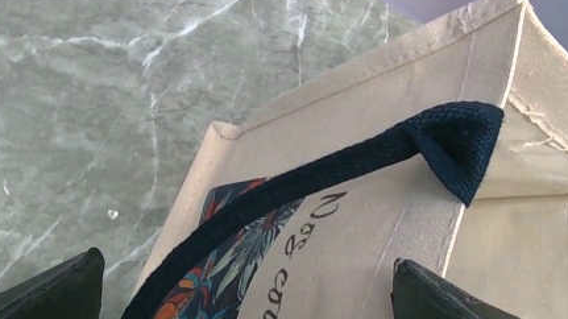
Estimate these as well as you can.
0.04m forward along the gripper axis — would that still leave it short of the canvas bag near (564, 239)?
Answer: yep
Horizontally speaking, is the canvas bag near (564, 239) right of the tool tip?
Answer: yep
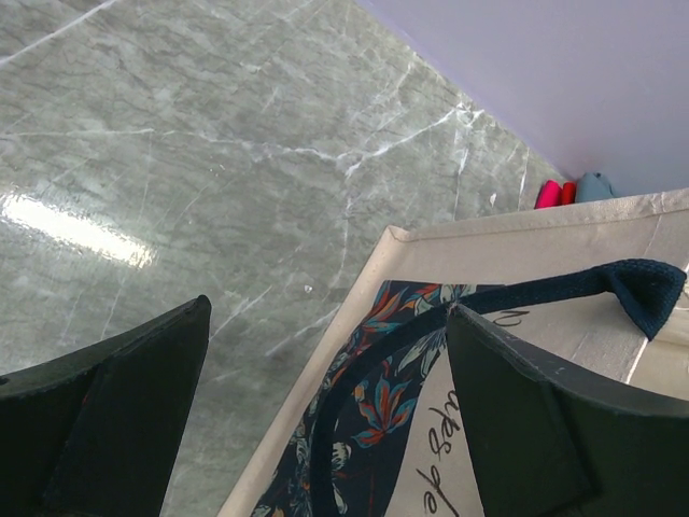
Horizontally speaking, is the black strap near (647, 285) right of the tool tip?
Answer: yep
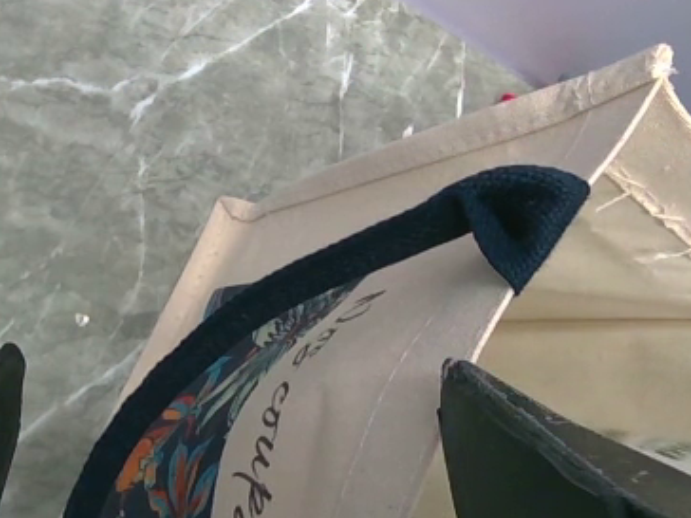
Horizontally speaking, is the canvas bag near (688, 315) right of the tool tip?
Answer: yep
